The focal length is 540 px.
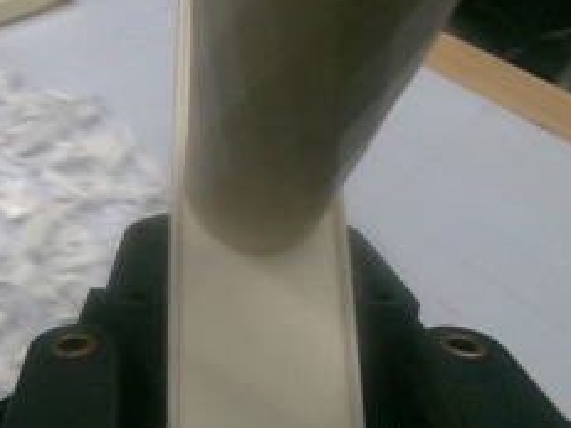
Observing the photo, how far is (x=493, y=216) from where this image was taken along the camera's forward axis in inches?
13.30

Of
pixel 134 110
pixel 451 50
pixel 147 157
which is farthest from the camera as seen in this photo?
pixel 451 50

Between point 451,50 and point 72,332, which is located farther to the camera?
point 451,50

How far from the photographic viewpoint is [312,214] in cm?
8.8

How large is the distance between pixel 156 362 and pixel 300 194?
0.03m

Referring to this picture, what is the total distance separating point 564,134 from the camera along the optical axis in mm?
436

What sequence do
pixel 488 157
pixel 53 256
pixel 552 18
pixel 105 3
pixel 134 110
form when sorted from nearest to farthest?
pixel 53 256, pixel 134 110, pixel 488 157, pixel 105 3, pixel 552 18

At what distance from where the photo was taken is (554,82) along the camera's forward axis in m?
1.60

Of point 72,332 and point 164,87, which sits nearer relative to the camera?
point 72,332

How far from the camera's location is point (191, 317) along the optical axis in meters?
0.08

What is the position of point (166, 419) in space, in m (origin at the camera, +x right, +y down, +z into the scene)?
(-0.016, 0.029, 0.072)

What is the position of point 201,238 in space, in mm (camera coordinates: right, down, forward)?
(-14, 4, 87)

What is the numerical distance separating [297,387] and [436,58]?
0.45 meters

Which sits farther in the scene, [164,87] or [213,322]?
[164,87]

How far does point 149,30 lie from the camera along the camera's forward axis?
16.24 inches

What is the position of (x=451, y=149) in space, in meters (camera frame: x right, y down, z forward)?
(0.104, -0.041, 0.373)

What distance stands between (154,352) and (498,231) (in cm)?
29.0

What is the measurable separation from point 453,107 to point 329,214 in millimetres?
339

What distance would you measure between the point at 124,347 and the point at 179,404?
0.01 meters

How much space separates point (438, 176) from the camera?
35.3 cm

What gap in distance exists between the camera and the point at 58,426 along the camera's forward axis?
53mm

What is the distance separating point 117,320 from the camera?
0.08 m

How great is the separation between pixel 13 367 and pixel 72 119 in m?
0.16
